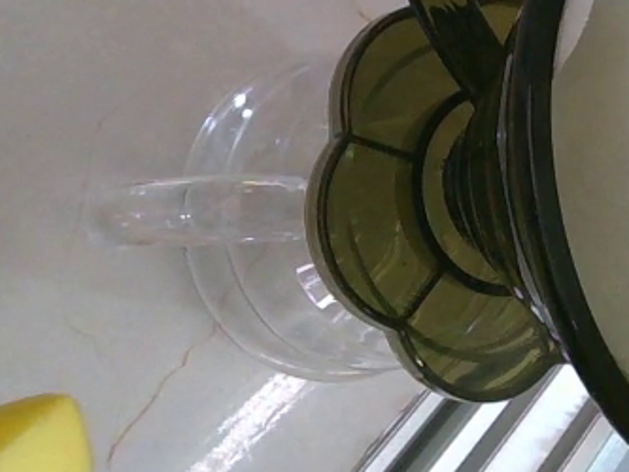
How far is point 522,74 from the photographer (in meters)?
0.086

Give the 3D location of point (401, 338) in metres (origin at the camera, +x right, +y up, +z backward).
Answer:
(0.019, -0.022, -0.162)

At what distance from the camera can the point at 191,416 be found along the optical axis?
0.802 ft

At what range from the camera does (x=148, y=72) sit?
240 mm

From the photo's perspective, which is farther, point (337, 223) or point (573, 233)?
point (337, 223)

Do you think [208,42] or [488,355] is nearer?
[488,355]

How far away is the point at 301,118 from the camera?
261mm

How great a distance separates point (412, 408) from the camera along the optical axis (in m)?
0.277

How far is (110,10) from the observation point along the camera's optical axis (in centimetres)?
23.5

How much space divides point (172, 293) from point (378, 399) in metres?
0.084

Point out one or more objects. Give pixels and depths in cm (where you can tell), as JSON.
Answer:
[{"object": "clear glass server", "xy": [233, 272]}, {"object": "dark olive dripper", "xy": [442, 199], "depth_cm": 16.5}]

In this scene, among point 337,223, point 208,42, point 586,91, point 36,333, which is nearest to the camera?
point 586,91

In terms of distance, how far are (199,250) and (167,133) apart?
3.9 cm

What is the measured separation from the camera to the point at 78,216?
23.2 cm

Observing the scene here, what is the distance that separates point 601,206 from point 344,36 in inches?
7.73

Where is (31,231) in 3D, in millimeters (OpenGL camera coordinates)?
(-83, 2, -226)

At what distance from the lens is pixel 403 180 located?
16.2 cm

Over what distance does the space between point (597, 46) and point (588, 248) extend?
24 millimetres
